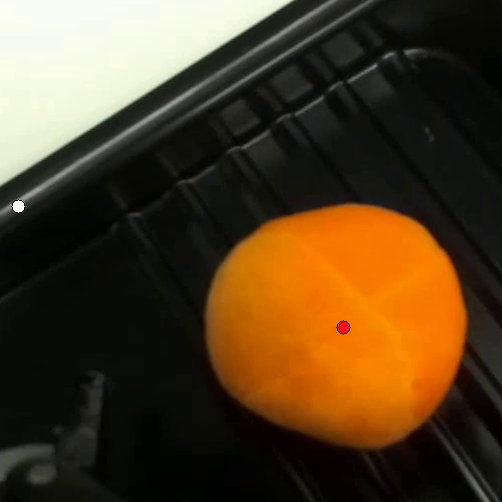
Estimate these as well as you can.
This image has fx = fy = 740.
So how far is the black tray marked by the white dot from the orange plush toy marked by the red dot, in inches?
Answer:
3.3 inches
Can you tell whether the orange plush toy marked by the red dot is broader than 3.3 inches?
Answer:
no
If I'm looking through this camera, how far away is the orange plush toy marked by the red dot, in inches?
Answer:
5.8 inches
